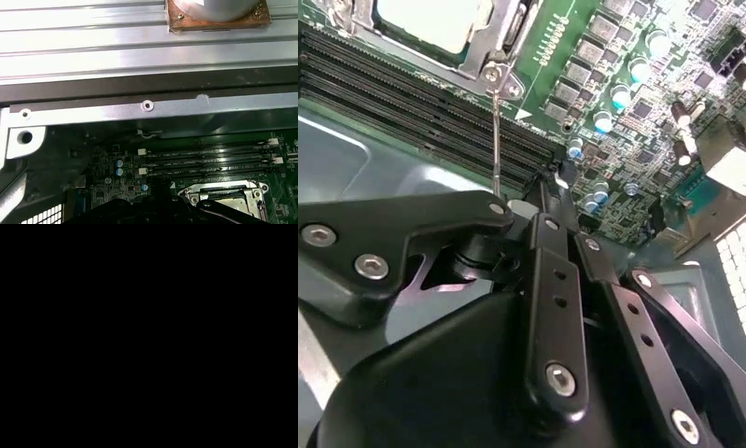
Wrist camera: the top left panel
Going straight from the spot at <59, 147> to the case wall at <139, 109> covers 69 millimetres.
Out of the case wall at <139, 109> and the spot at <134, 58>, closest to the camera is the case wall at <139, 109>.
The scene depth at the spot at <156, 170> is 211 millimetres.
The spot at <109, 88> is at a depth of 78 millimetres.
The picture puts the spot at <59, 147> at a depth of 115 millimetres.
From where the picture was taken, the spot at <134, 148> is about 221 millimetres away.
